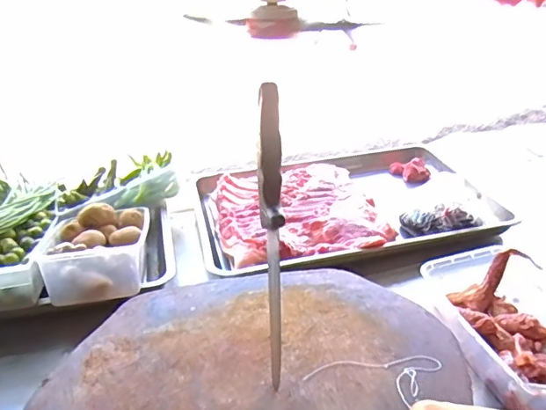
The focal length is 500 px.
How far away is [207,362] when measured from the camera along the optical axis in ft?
1.84

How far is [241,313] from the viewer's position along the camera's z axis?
2.095 ft

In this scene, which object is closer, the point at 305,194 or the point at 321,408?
the point at 321,408

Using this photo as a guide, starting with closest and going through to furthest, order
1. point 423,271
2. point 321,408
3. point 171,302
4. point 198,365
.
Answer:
point 321,408 < point 198,365 < point 171,302 < point 423,271

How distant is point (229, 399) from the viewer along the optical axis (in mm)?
513

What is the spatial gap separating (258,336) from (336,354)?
0.314 feet

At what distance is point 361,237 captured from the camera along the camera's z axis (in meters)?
0.86

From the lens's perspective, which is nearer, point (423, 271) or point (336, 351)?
point (336, 351)

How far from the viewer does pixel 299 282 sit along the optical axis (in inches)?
26.91

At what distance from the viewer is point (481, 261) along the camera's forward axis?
73.9 centimetres

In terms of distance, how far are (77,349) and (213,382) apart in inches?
6.91

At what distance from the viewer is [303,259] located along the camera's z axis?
32.79 inches

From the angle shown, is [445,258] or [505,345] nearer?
[505,345]

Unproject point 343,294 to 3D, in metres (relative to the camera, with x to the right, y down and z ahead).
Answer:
(0.094, 0.119, 0.663)

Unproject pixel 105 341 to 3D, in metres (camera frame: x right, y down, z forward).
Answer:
(-0.201, 0.164, 0.596)

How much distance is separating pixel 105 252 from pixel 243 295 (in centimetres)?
21.5

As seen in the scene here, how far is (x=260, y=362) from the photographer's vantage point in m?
0.56

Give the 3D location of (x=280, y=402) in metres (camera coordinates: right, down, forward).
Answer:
(0.007, 0.203, 0.509)

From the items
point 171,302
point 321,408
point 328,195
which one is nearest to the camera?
point 321,408

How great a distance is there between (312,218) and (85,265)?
40.0 centimetres

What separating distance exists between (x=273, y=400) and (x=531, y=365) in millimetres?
342

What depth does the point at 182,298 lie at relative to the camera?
0.66 meters

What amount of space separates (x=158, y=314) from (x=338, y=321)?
0.23 metres
